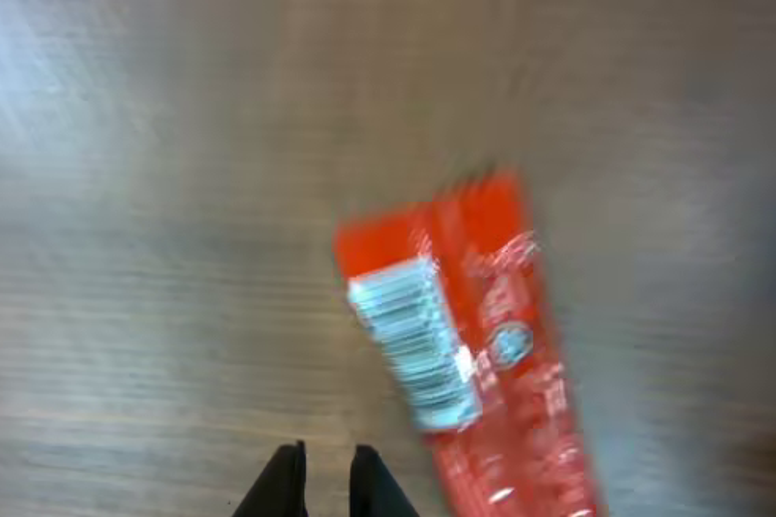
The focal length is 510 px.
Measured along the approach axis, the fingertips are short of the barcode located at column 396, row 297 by 0.015 m.
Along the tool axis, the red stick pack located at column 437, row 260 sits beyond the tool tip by 0.015 m.
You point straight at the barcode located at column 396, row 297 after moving 0.013 m right and 0.028 m up.
